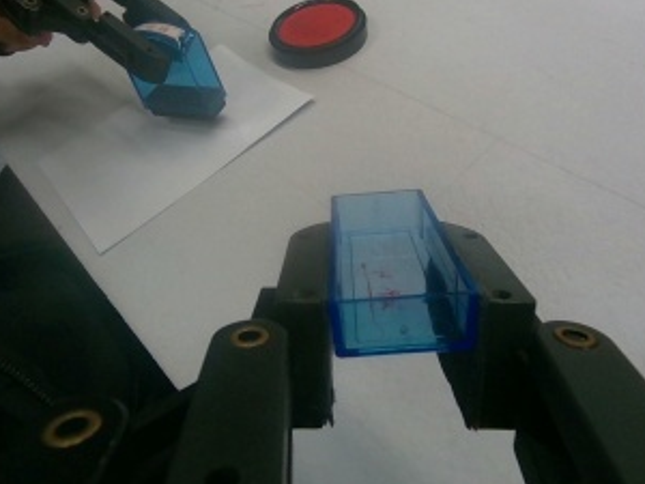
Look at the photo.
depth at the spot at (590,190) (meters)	0.216
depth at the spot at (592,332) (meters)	0.071
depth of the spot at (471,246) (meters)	0.091
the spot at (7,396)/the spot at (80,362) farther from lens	spot at (80,362)
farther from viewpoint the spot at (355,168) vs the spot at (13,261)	spot at (13,261)
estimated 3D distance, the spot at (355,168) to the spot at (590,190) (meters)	0.116
